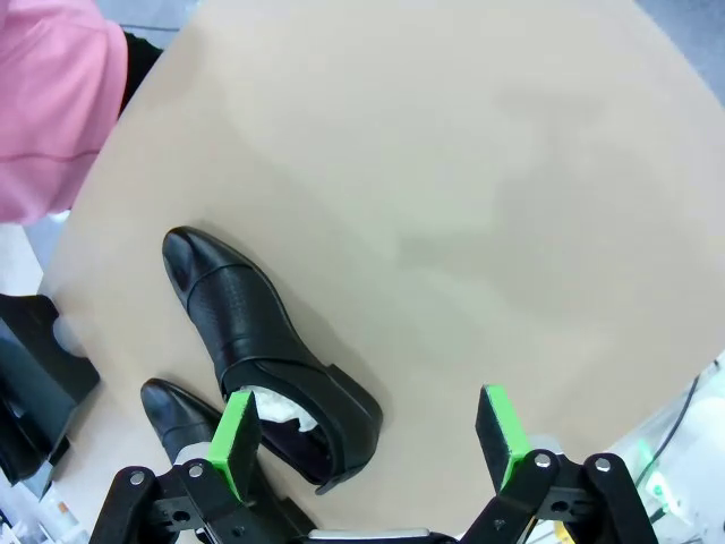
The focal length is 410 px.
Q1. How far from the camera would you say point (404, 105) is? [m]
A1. 0.311 m

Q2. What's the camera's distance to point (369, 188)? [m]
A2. 0.332 m

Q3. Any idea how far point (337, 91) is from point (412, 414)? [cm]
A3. 29.1 cm

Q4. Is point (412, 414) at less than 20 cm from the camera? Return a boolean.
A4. False

